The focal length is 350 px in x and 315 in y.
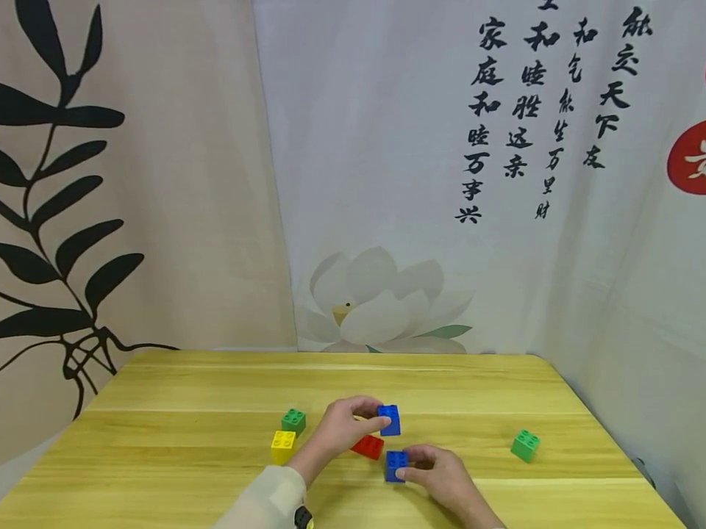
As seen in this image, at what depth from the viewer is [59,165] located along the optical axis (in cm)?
57.3

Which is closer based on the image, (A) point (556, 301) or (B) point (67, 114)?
(B) point (67, 114)

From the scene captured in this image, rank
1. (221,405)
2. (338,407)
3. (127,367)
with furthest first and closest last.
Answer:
(127,367), (221,405), (338,407)

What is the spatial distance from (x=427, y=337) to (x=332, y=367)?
238mm

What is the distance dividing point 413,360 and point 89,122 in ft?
2.64

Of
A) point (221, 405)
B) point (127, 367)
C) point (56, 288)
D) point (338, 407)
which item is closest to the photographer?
point (338, 407)

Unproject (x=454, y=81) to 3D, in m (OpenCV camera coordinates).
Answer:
(0.167, -0.332, 0.578)

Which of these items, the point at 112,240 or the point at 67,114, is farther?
the point at 112,240

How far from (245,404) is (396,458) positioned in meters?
0.31

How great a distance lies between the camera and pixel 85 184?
0.61 m

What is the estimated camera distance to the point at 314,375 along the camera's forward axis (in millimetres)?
766

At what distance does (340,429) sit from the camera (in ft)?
1.60

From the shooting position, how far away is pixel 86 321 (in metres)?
0.66

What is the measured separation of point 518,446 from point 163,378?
2.289 feet

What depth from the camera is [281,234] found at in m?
0.69

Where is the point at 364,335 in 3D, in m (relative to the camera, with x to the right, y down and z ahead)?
(0.028, 0.186, 0.832)

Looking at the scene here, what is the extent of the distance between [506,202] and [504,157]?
0.317ft

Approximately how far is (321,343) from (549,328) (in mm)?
538

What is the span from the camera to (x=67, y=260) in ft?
2.07

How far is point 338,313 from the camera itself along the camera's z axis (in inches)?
31.47

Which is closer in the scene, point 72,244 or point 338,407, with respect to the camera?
point 338,407

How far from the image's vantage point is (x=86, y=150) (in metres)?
0.59

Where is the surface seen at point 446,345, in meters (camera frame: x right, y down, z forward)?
(0.228, 0.217, 0.853)
